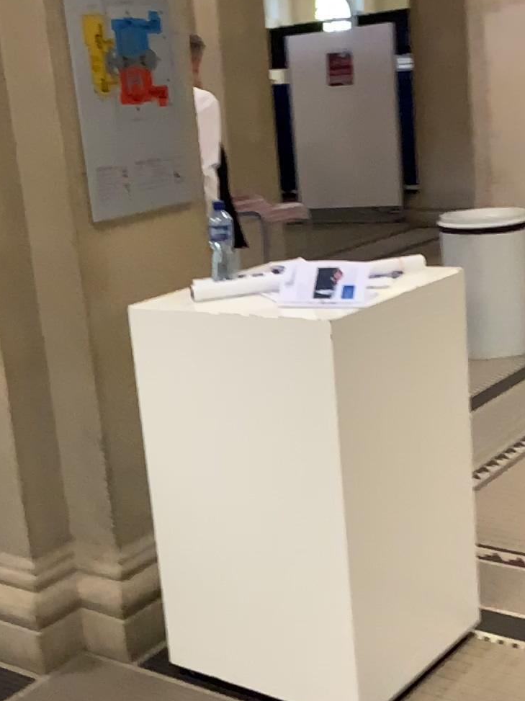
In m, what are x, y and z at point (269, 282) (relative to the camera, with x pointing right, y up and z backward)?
(0.02, 0.17, -2.83)

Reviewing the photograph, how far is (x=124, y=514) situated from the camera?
3.15 m

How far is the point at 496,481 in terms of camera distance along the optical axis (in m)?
4.17

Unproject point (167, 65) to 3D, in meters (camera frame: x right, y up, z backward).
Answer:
(-0.27, 0.79, -3.20)

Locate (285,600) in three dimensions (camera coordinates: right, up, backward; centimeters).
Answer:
(5, -59, -270)

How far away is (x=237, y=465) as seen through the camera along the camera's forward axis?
2.69 meters

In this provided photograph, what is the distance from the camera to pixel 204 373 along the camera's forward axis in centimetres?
268

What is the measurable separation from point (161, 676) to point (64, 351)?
35.3 inches

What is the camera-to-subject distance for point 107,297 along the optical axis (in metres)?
3.06

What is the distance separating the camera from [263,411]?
8.52ft

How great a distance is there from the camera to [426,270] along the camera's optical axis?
9.16 feet

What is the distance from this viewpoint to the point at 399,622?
9.12ft

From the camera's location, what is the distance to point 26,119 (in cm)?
296
